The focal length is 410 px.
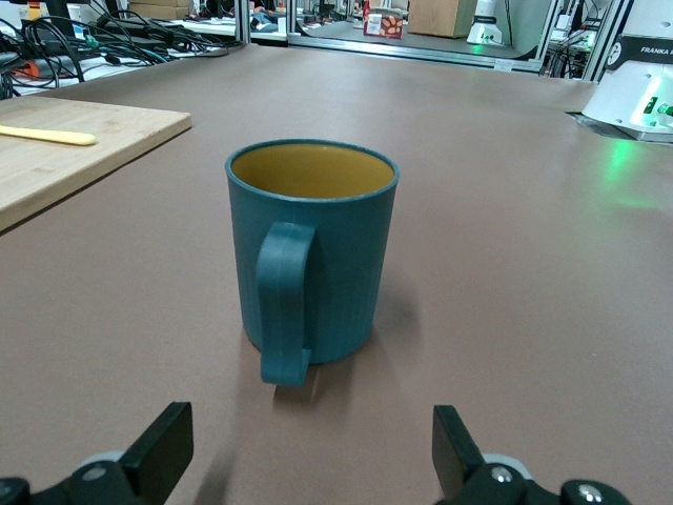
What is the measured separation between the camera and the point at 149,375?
7.61 inches

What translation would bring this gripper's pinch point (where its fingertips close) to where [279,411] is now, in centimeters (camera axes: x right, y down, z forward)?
(-1.7, 0.7, 1.8)

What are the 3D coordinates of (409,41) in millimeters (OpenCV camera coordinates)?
(364, -1124, 2115)

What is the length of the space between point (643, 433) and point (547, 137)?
0.583 metres

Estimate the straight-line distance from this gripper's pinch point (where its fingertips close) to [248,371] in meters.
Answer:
0.050

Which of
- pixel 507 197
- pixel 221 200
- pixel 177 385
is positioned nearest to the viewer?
pixel 177 385

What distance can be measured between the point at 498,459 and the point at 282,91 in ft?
2.559

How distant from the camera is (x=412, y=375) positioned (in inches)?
8.16

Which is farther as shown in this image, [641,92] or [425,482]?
[641,92]

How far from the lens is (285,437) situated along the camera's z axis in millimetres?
172

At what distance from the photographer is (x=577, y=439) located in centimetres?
18.1

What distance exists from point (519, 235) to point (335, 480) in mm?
269

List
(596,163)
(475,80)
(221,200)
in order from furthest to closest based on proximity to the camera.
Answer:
(475,80)
(596,163)
(221,200)

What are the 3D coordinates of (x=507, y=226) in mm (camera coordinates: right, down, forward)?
(149, -27, 361)

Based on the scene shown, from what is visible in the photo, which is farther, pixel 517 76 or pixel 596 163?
pixel 517 76

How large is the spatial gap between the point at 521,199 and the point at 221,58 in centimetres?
99.3

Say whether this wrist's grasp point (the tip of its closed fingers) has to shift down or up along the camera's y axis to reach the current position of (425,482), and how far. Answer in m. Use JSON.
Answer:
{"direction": "down", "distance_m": 0.027}

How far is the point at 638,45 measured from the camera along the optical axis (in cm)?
67.5

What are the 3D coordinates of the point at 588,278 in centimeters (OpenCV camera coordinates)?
(18.3, 1.6, 29.9)

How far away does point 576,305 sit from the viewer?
0.268m

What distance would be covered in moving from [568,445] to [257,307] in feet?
0.501

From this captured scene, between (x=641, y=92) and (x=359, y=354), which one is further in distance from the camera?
(x=641, y=92)

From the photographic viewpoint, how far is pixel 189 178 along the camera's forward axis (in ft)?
1.302

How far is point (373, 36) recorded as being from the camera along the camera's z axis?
7.183ft

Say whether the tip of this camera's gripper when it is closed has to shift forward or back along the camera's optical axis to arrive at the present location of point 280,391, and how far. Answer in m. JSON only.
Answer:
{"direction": "forward", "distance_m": 0.027}

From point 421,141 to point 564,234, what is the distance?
0.273 metres

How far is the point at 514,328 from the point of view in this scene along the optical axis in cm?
24.4
